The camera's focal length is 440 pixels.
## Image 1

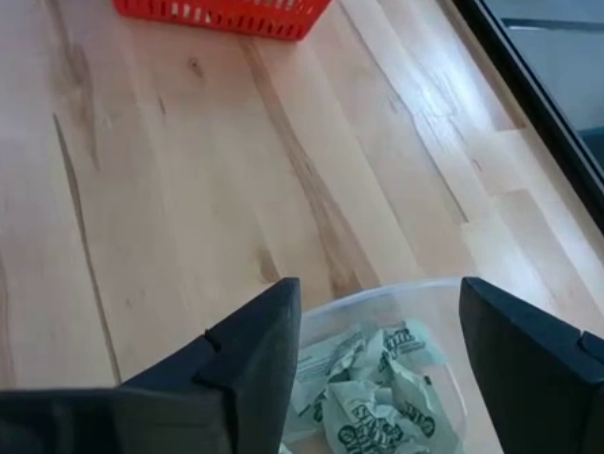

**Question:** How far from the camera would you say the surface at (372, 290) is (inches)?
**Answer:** 10.0 inches

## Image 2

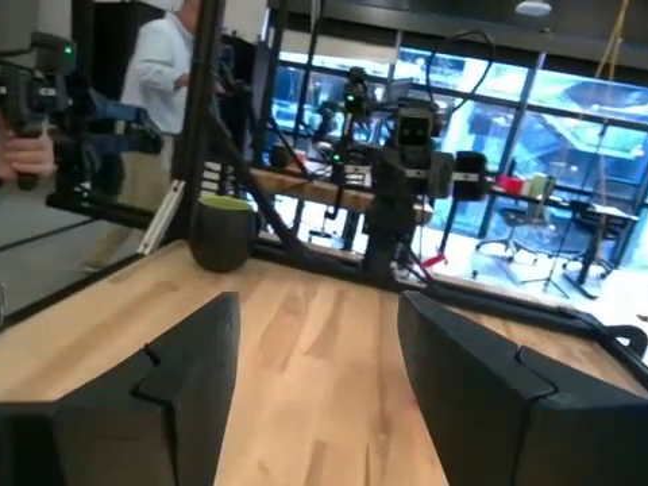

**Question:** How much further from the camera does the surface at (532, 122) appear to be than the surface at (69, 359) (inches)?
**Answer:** 152.6 inches

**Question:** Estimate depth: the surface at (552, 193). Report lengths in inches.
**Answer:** 170.3 inches

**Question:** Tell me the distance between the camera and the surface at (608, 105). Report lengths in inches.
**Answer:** 163.4 inches

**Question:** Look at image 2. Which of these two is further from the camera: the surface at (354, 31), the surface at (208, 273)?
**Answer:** the surface at (354, 31)

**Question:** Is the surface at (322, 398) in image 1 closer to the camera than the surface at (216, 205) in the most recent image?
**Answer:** yes

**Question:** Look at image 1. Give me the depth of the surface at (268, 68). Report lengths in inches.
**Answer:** 12.2 inches

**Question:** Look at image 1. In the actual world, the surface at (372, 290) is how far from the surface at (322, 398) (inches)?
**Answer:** 3.0 inches

